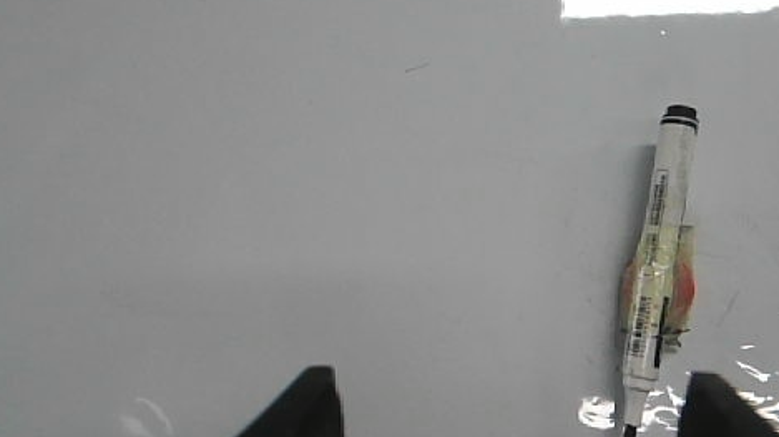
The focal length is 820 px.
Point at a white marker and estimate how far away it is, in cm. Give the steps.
Location: (661, 258)
Edge pixels: (633, 271), (674, 277)
Apparent size = sqrt((674 - 633)**2 + (277 - 271)**2) = 41 px
Actual size ~ 1.6 cm
Distance = focal length * actual size / apparent size = 820 * 1.6 / 41 = 32.0 cm
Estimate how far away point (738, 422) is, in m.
0.098
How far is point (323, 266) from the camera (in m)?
0.349
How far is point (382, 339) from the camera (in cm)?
34.4
